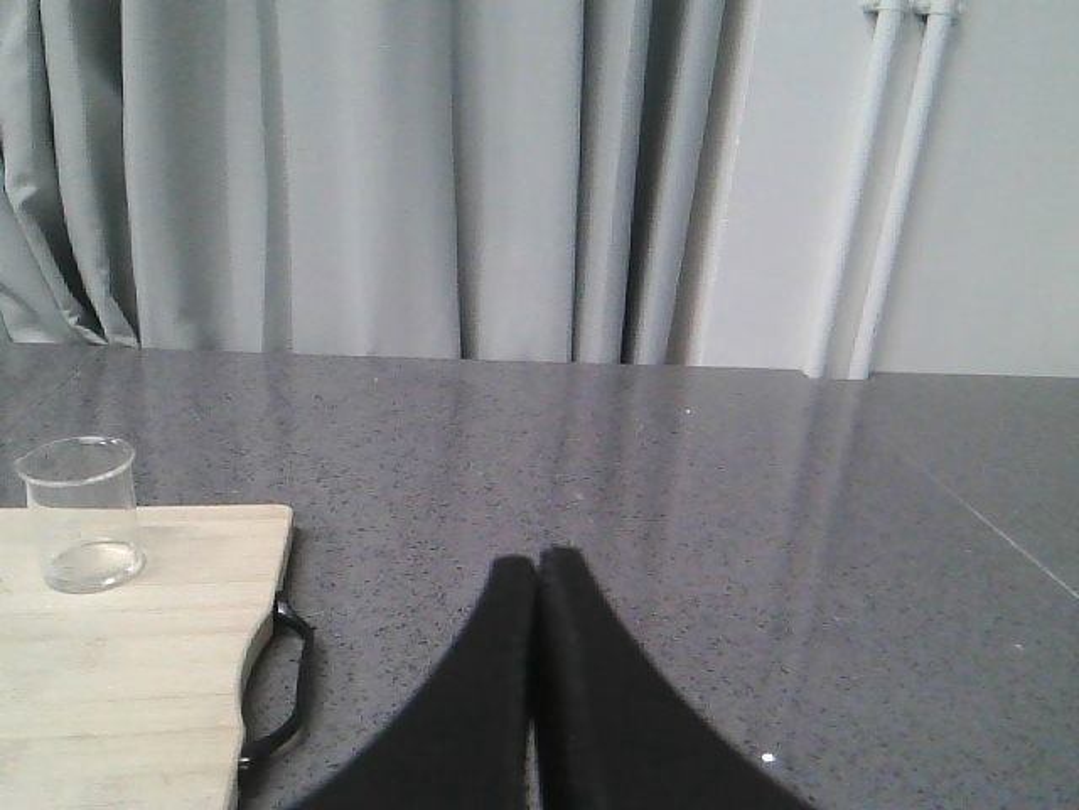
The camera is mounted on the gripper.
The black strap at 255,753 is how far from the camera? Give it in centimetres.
31.8 cm
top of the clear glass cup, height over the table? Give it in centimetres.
7.8 cm
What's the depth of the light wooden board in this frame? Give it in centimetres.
33.4 cm
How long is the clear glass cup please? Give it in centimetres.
7.6 cm
